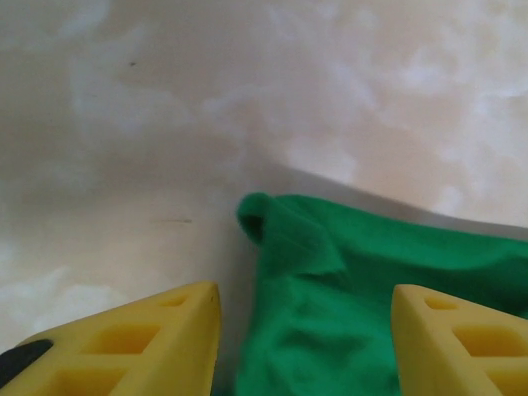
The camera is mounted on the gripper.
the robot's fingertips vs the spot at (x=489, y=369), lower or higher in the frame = higher
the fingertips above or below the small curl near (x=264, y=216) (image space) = below
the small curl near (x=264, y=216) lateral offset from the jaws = 1.4 centimetres to the left
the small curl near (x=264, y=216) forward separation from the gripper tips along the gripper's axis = 4.1 centimetres
